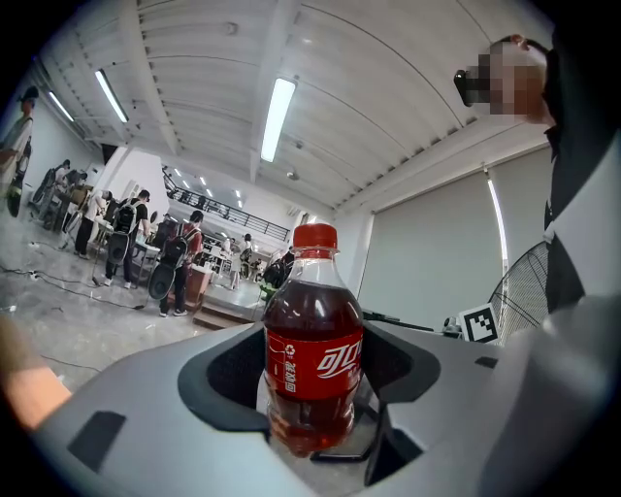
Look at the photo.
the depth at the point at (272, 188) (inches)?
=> Somewhere near 111.9 in.
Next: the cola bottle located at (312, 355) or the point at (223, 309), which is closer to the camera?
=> The cola bottle located at (312, 355).
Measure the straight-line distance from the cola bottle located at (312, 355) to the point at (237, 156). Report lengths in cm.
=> 316.8 cm
